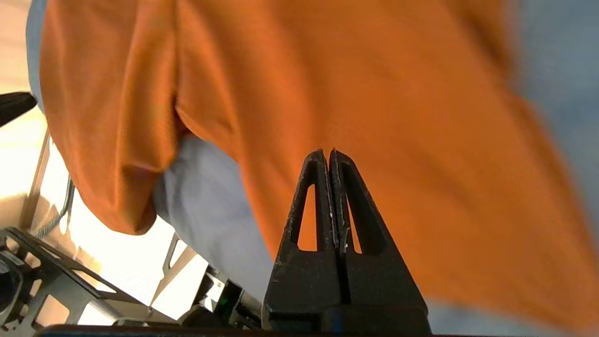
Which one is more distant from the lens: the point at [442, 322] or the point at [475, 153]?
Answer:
point at [442, 322]
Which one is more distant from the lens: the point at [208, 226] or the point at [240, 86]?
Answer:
point at [208, 226]
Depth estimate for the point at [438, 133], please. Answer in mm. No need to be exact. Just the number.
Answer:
212
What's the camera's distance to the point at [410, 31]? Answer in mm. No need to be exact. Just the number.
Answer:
202
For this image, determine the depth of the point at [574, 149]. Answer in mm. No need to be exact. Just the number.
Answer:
192
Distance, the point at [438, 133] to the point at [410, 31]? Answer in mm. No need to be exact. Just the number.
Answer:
72
